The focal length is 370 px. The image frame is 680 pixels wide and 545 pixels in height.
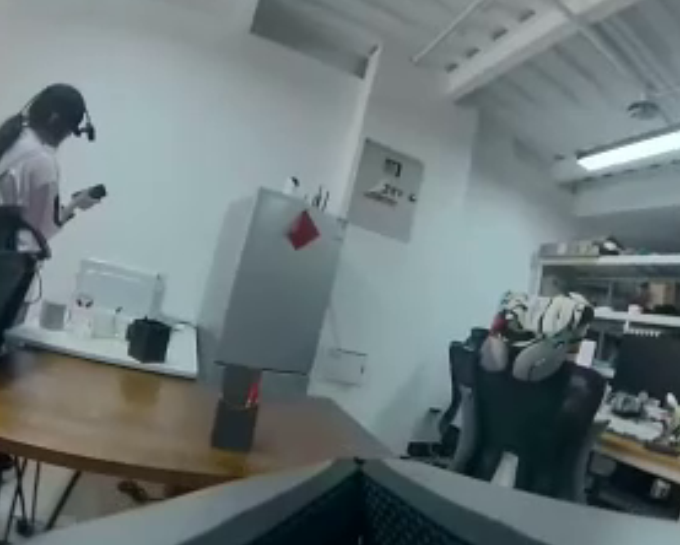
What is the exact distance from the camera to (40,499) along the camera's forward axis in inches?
44.67

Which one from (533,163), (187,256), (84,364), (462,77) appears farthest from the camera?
(533,163)

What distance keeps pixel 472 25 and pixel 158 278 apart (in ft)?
7.778

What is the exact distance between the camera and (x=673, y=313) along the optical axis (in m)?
2.172

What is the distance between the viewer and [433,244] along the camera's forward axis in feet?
8.538

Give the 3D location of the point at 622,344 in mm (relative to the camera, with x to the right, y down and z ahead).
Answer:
(1792, 454, 1970)

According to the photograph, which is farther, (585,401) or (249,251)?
(249,251)

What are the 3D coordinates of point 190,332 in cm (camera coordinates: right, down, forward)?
(-72.9, 28.9, 173.0)

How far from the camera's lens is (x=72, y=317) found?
105.5 cm

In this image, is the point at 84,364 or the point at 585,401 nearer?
the point at 84,364

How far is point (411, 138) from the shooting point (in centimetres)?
253.0

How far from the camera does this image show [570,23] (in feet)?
5.232

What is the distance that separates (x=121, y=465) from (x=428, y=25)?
9.019 ft

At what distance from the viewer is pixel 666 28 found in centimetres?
146.7

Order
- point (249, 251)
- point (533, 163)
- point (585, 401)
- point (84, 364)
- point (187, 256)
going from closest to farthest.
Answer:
point (84, 364)
point (585, 401)
point (249, 251)
point (187, 256)
point (533, 163)

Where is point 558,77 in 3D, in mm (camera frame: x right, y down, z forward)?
(1565, -1437, 2272)

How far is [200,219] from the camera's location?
2.161 meters

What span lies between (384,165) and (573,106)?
5.549ft

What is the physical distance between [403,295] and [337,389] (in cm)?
77.2

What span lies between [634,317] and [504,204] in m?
1.457

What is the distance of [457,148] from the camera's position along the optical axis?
8.843ft

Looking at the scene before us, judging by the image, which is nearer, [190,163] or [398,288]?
[190,163]

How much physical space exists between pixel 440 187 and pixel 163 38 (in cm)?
214.7
